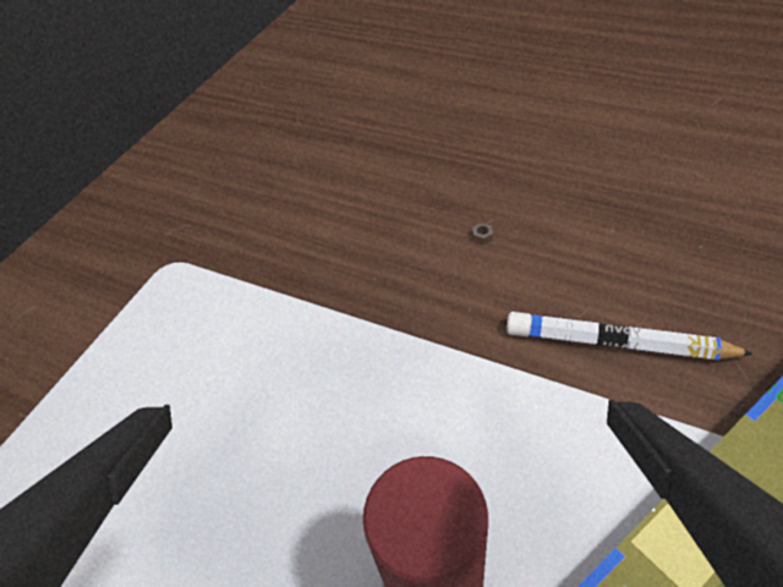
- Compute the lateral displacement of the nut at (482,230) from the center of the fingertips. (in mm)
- right: 49 millimeters
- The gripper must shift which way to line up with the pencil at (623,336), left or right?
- right
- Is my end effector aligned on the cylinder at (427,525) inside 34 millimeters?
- no
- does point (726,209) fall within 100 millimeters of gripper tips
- no
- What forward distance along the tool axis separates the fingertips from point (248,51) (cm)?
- 38.2 centimeters
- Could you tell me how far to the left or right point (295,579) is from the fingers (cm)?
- left: 3.3 centimeters
